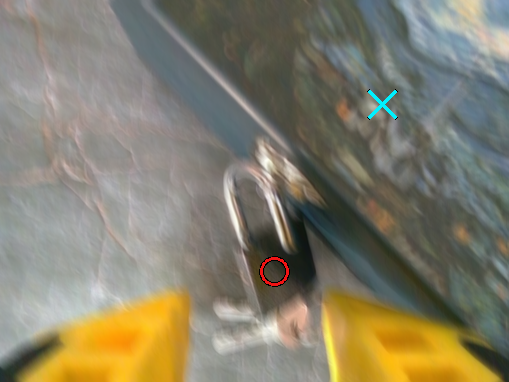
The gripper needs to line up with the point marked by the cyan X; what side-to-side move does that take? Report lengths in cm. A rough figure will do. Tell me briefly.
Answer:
3 cm to the right.
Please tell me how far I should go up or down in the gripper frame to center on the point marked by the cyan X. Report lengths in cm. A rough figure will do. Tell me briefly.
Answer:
6 cm up.
